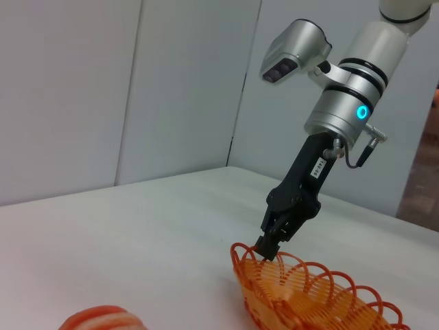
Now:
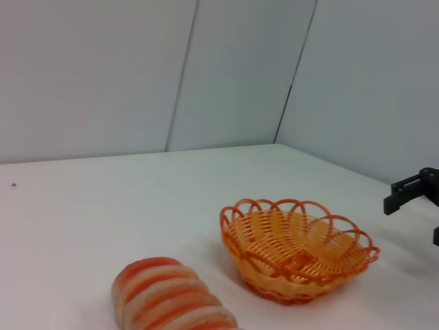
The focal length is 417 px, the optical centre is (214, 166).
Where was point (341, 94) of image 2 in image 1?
[285, 115]
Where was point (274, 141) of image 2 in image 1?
[226, 165]
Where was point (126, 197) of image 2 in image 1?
[72, 240]
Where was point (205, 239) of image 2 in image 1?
[155, 276]
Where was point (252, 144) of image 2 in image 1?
[205, 169]
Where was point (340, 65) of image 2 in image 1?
[282, 88]
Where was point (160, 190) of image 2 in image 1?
[109, 228]
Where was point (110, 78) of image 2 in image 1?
[50, 118]
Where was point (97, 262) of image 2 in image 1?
[40, 315]
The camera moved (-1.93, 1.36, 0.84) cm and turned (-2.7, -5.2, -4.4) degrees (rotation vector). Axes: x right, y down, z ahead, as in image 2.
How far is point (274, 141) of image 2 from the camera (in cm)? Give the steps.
In image 1: (226, 165)
Lens distortion: small
With the camera's turn undone = (226, 165) rotated by (2.7, 5.2, 4.4) degrees = (265, 148)
Disparity in x = 265 - 274 = -9 px, too small to triangulate
Depth ≈ 98.5 cm
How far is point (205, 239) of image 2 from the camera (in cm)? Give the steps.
In image 1: (155, 276)
Lens distortion: small
With the camera's turn undone = (155, 276) rotated by (2.7, 5.2, 4.4) degrees = (186, 251)
Disparity in x = 186 - 205 = -19 px
Pixels from centre = 186 - 214 = -28 px
Depth = (focal length · move right - pixels from centre · move ahead) / disparity = (417 · (-1.93) - (-28) · 0.84) / (-19) = (-804.81 - (-23.52)) / (-19) = -781.29 / (-19) = 41.1 cm
